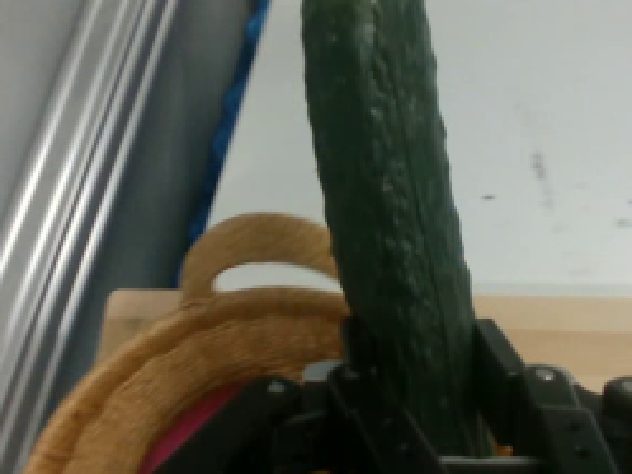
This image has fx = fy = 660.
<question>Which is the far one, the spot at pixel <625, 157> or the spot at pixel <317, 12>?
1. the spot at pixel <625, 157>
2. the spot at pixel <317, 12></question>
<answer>1</answer>
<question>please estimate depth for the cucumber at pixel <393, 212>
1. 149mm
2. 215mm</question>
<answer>1</answer>
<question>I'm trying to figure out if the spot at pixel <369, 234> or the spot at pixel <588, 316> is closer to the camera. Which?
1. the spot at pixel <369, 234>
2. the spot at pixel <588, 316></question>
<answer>1</answer>
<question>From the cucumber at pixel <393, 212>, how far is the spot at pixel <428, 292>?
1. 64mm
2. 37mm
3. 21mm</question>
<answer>3</answer>
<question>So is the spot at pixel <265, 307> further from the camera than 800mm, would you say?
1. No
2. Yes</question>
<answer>1</answer>
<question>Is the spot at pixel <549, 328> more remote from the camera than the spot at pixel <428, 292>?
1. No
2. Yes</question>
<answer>2</answer>
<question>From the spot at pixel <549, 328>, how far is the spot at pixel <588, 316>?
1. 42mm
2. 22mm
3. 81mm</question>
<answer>2</answer>
